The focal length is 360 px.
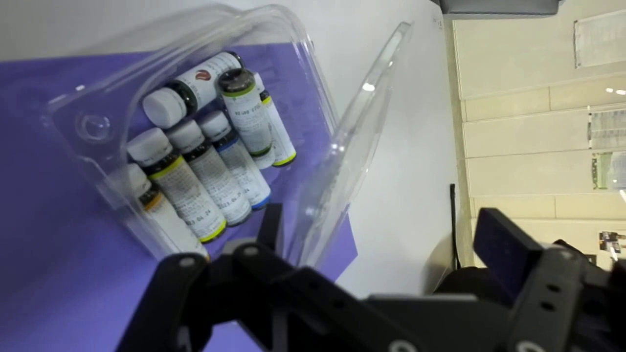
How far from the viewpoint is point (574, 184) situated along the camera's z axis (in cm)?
372.1

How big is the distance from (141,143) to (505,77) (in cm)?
413.0

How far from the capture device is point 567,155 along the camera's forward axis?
11.980 ft

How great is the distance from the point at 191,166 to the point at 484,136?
4207 millimetres

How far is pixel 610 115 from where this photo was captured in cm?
341.7

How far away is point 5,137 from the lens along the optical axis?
0.17 meters

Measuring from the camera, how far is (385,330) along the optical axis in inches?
2.92

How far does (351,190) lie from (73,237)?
31.2 cm

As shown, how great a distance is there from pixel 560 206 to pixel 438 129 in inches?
151.84

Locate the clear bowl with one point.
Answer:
(92, 127)

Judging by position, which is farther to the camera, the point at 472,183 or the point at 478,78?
the point at 472,183

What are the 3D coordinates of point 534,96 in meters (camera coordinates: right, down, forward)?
(2.194, -0.821, 3.585)

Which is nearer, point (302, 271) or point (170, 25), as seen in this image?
point (302, 271)

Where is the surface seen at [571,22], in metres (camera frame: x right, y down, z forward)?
(2.367, -1.434, 3.309)

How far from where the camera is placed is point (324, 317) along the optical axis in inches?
3.19

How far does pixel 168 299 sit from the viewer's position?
0.09 m

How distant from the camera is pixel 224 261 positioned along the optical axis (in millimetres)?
117

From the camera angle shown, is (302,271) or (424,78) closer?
(302,271)
